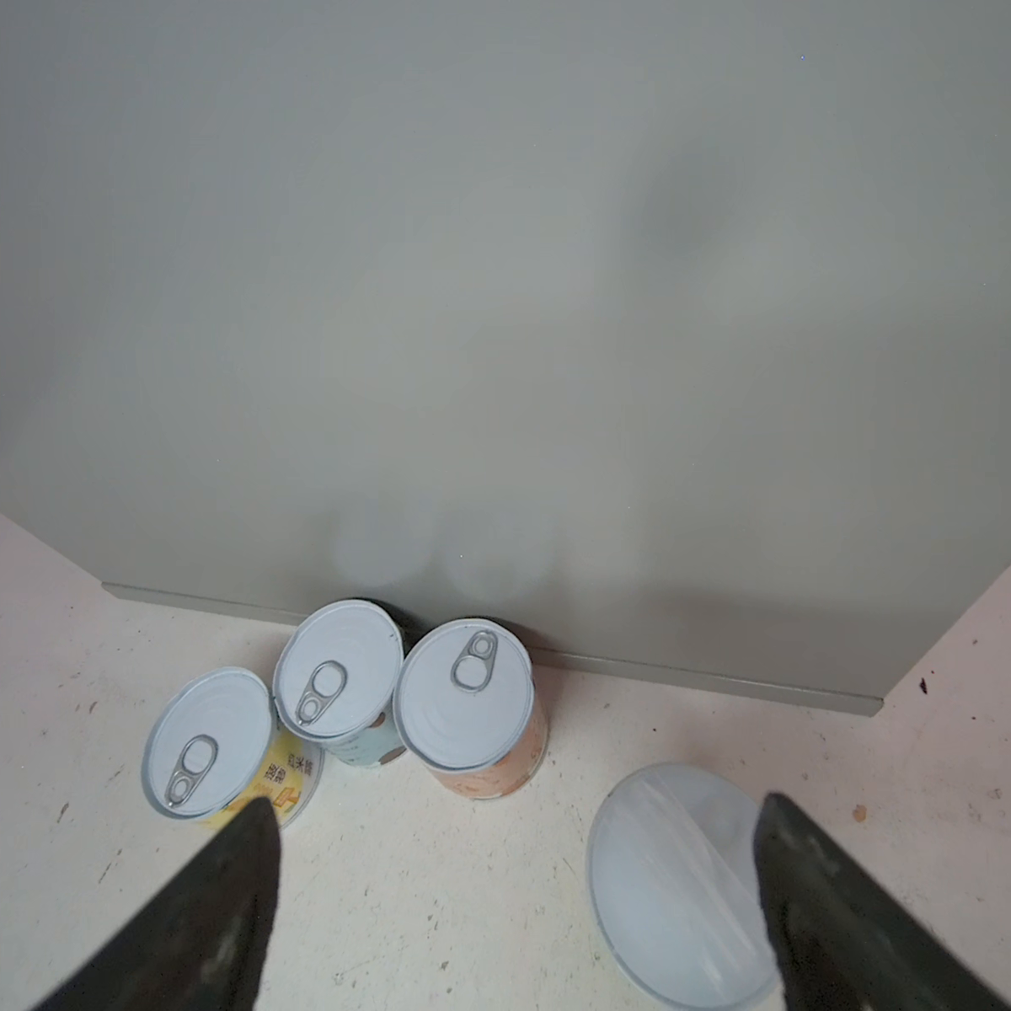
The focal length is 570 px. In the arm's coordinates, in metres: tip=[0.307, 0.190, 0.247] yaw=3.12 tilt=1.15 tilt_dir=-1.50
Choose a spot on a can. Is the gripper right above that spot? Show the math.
Can: pixel (469, 714)
Going straight down, the gripper lands at: (599, 929)
Offset right in the image ~ -0.053 m
Offset up in the image ~ 0.082 m
Image right, in the arm's axes = (cos(yaw), sin(yaw)) = (cos(3.12), sin(3.12)) = (-1.000, 0.022)
Image up, in the arm's axes = (-sin(yaw), cos(yaw)) = (-0.022, -1.000)
Move = offset right * image right + offset up * image up = -0.053 * (-1.000, 0.022) + 0.082 * (-0.022, -1.000) = (0.051, -0.083) m
Goal = tip + move = (0.307, 0.190) + (0.051, -0.083) = (0.358, 0.107) m
Length of the move = sqrt(0.051**2 + (-0.083)**2) = 0.097 m
Lined up (within 0.02 m)? 0.097 >= 0.02, so no
